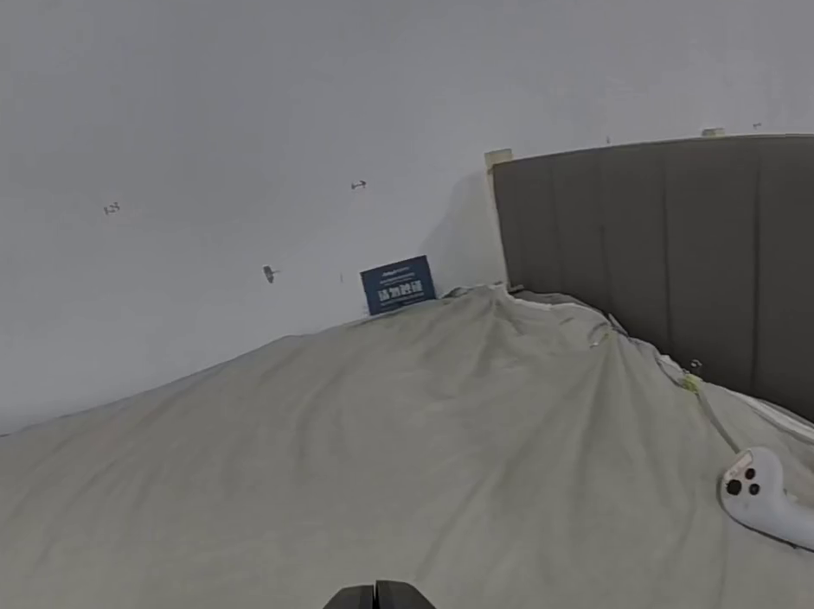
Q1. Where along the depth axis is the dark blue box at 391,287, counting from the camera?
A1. approximately 125 centimetres

